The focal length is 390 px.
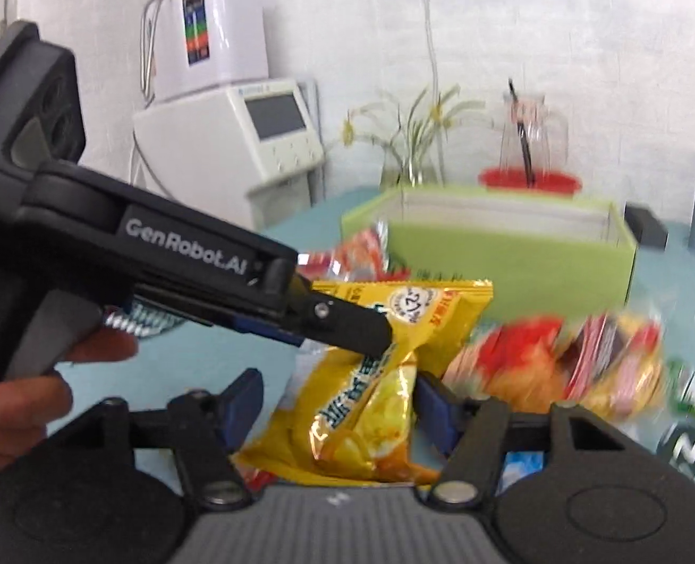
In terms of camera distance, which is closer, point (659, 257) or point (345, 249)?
point (345, 249)

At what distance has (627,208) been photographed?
573mm

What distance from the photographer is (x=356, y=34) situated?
756 mm

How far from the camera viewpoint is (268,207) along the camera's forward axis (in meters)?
0.861

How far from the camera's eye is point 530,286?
324 millimetres

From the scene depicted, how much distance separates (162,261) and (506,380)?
0.557ft

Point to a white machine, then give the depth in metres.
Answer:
[249,141], 0.733 metres

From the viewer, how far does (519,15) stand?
57.2 centimetres

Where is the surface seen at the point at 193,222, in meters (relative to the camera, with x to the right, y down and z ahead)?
(-0.037, -0.014, 0.089)

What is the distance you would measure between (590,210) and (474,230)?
0.197m

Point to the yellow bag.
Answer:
(435, 311)

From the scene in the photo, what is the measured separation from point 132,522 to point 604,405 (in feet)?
0.662

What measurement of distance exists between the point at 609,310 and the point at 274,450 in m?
0.304

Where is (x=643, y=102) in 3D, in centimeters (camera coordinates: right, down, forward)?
(54.9, -33.1, 52.1)

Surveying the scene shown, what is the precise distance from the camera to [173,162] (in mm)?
869

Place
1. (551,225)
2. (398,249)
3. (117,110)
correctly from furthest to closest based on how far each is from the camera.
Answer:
(117,110) → (551,225) → (398,249)

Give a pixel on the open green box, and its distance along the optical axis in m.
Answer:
(515,258), 0.321 m

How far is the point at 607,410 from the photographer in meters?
0.161

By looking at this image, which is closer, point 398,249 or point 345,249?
point 345,249

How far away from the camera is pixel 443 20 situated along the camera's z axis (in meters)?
0.652
